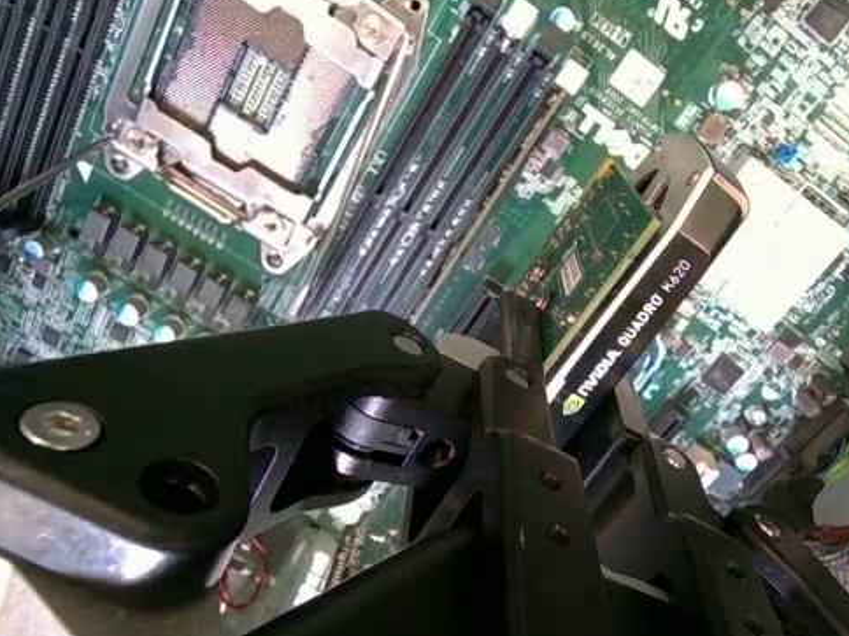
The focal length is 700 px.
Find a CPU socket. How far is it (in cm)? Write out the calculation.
Pixel: (256, 91)
Endpoints: (128, 50), (377, 141)
Size in the image = sqrt((377 - 128)^2 + (141 - 50)^2) = 265 px
Physical size: about 7.9 cm
Depth = focal length * physical size / size in the image = 700 * 7.9 / 265 = 20.9 cm
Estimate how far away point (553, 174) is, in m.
0.222
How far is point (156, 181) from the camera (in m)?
0.226
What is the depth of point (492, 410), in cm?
10.4
